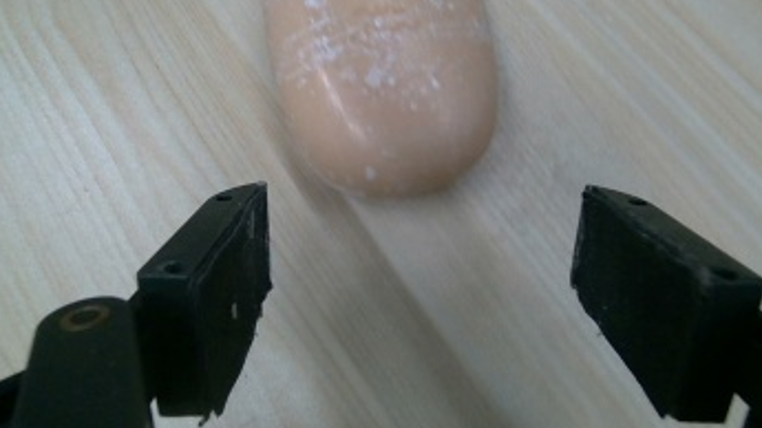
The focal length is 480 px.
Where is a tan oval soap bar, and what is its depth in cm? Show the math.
Location: (376, 27)
Opposite edges: (270, 54), (493, 54)
Apparent span = 493 - 270 = 223 px
Physical span: about 5.7 cm
Depth = focal length * physical span / apparent span = 480 * 5.7 / 223 = 12.3 cm
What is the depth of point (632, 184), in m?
0.14
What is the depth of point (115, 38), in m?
0.14
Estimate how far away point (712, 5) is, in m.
0.15
